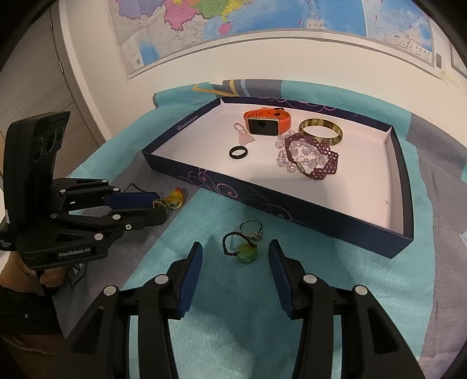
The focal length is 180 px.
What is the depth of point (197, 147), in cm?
23.8
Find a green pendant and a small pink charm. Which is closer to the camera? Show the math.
Green pendant: pixel (248, 253), depth ≈ 12.4 cm
Small pink charm: pixel (245, 137), depth ≈ 22.9 cm
Comparison: 12.4 < 22.9
Closer: green pendant
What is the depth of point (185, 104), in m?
0.434
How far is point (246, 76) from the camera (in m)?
0.321
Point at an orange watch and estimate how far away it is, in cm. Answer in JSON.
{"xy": [265, 121], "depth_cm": 21.1}
